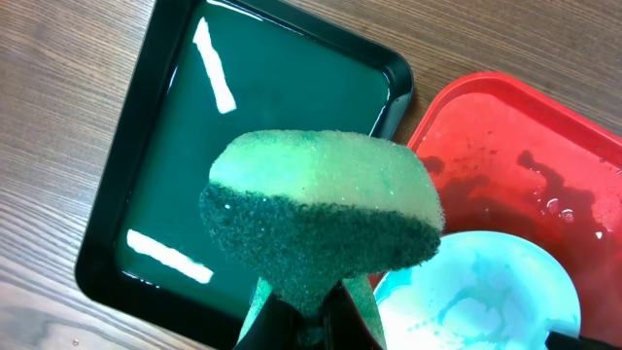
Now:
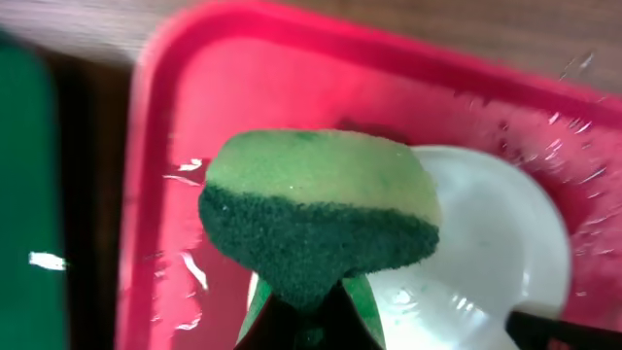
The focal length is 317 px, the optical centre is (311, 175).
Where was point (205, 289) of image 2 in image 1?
hidden
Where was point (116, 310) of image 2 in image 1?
hidden
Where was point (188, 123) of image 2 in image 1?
[433, 132]
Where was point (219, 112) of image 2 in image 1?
[454, 130]
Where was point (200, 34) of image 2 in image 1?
[469, 84]
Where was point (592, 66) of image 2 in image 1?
out of view
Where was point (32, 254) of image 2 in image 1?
hidden
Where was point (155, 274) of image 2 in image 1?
hidden
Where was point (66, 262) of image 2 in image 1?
hidden
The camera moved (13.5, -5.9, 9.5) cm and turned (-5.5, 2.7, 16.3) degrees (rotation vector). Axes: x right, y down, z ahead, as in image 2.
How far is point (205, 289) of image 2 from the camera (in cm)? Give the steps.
Same point in image 1: hidden, so can't triangulate
Depth ~ 19.1 cm
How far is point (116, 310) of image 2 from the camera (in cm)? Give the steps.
Same point in image 1: hidden, so can't triangulate
Depth ~ 19.1 cm
